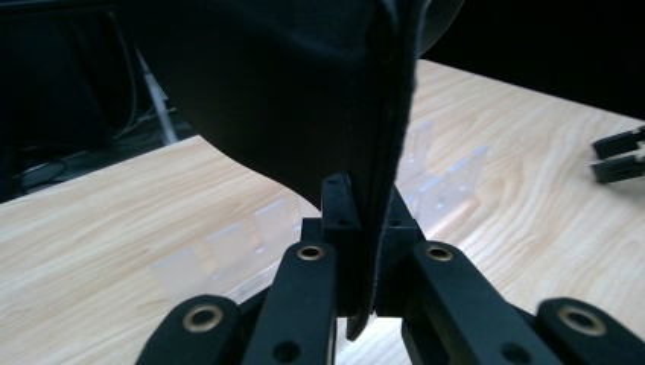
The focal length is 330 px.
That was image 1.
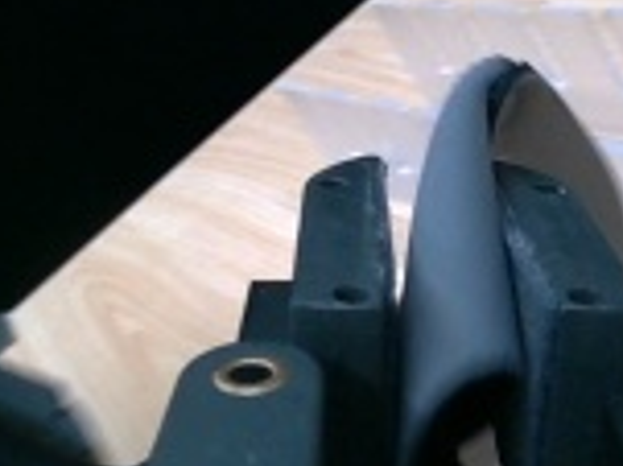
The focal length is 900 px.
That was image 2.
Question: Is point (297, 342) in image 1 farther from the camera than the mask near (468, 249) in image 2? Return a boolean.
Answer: False

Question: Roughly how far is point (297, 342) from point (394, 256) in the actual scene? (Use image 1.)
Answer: 3.8 centimetres

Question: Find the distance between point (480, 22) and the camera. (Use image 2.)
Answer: 38.3 centimetres

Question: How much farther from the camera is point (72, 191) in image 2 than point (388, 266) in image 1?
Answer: 106.7 centimetres

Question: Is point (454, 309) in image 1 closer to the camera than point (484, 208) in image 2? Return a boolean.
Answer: True

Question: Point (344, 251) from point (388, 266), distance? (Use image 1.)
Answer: 1.2 centimetres

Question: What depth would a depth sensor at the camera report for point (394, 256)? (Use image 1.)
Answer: 8.2 centimetres

